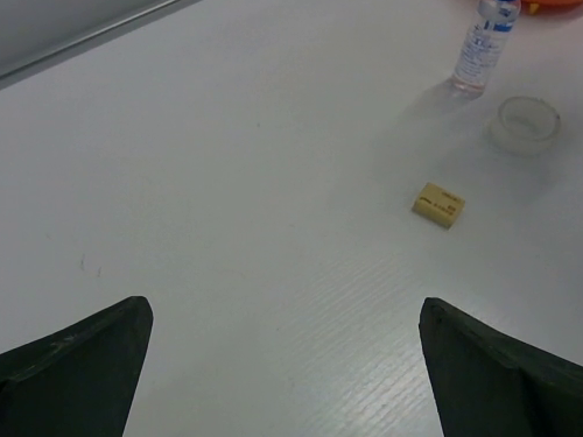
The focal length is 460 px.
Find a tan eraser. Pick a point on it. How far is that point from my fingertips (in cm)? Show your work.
Where the fingertips would meet: at (282, 306), depth ≈ 14.9 cm
Tan eraser: at (438, 204), depth ≈ 33.6 cm
Ahead = object depth − fingertip depth = 33.6 − 14.9 = 18.7 cm
Right of the fingertips ≈ 10.8 cm
Down from the fingertips ≈ -5.5 cm
Straight-line distance = √(ahead² + right² + down²) = √(18.7² + 10.8² + (-5.5)²) = 22.3 cm
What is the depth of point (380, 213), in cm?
34.6
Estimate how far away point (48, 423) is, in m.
0.091
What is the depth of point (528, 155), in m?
0.370
